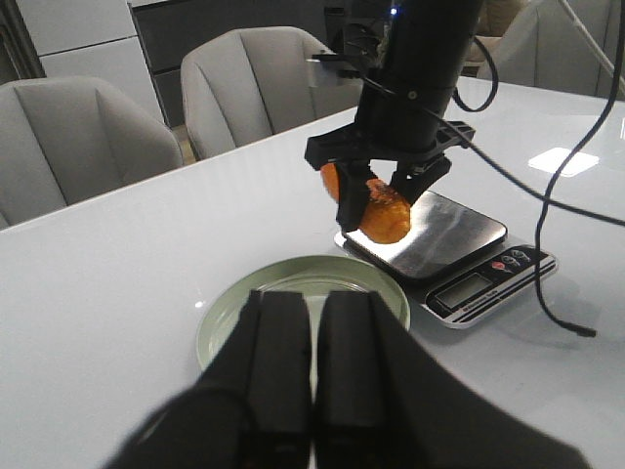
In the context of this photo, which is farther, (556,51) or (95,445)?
(556,51)

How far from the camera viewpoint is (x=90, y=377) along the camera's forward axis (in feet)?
1.509

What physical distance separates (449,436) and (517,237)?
48.9cm

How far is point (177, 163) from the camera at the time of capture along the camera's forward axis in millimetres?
1070

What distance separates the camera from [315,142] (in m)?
0.361

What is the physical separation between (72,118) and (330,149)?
888 mm

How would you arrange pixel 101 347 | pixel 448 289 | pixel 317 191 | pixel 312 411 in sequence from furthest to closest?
pixel 317 191 > pixel 101 347 > pixel 448 289 > pixel 312 411

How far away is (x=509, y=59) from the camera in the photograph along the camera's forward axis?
1.077 metres

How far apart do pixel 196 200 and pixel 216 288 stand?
0.251 m

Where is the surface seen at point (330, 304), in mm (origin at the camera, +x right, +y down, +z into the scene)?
(4, 20, 106)

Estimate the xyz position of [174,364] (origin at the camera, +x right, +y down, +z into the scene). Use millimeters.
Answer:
(-132, 144, 456)

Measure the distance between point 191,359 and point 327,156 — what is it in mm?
242

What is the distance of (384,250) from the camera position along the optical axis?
0.501 metres

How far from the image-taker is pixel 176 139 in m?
1.075

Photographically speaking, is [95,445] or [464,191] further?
[464,191]

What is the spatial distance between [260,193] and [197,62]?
0.581 metres

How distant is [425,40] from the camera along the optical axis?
0.333 meters

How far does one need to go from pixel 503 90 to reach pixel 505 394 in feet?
2.552

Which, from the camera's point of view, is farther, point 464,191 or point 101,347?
point 464,191

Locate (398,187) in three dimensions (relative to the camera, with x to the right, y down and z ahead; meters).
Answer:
(0.077, -0.023, 0.428)

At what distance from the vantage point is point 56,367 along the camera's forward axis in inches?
18.88

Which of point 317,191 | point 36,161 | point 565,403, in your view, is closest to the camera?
point 565,403

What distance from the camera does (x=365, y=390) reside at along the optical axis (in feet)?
0.268
